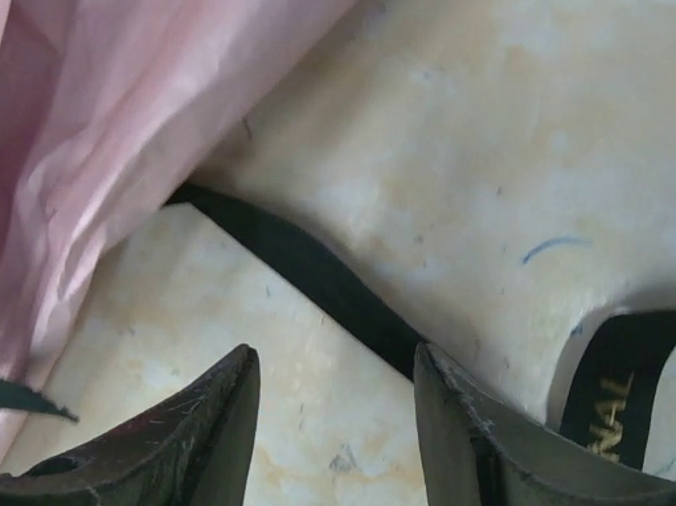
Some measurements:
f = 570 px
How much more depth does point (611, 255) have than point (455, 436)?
by 0.076 m
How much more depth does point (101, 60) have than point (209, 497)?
by 0.092 m
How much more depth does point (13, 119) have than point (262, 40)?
by 0.038 m
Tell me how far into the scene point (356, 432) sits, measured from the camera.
That's 0.195 m.
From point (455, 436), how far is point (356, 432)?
Best guess: 0.106 m.
